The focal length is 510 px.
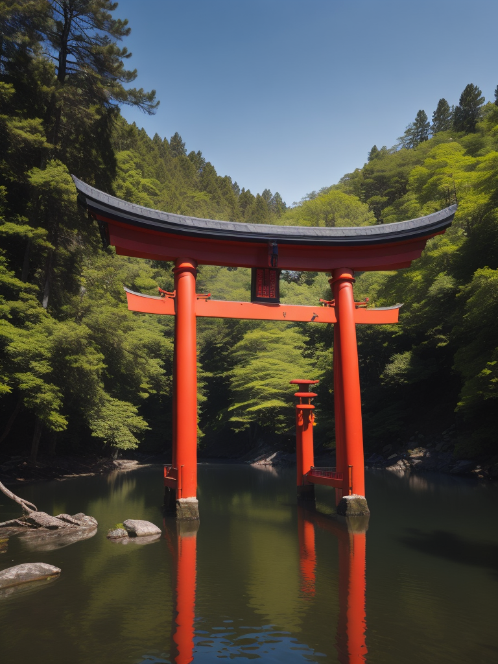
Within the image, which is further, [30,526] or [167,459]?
[167,459]

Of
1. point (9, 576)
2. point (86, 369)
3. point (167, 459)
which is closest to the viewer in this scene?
point (9, 576)

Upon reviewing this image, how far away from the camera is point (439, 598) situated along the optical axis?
21.4ft

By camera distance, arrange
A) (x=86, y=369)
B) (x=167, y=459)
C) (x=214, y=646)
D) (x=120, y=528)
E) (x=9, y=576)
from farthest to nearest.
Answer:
(x=167, y=459) > (x=86, y=369) > (x=120, y=528) > (x=9, y=576) > (x=214, y=646)

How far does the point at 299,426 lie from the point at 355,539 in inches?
205

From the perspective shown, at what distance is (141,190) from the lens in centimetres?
4119

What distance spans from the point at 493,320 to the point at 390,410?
11164mm

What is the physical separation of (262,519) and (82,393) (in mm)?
10161

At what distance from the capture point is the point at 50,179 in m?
17.5

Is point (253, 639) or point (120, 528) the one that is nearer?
point (253, 639)

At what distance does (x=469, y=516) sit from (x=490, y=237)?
43.3 feet

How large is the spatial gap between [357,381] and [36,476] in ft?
47.5

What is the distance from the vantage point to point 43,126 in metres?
18.7

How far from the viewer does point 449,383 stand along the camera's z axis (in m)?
28.2

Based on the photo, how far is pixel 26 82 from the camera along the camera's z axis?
1886 centimetres

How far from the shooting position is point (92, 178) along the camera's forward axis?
20.6 metres

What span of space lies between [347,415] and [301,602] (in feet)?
20.7

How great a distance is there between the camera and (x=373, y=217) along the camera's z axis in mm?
44531

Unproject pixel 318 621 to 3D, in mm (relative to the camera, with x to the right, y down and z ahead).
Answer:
(785, 3260, 5738)

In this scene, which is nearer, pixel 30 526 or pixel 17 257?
pixel 30 526

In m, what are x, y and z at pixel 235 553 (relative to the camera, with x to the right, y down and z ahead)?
(-0.25, 3.95, 9.09)

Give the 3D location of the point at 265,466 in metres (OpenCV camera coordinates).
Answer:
(1.04, 8.49, 32.16)

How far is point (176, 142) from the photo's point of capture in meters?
74.2
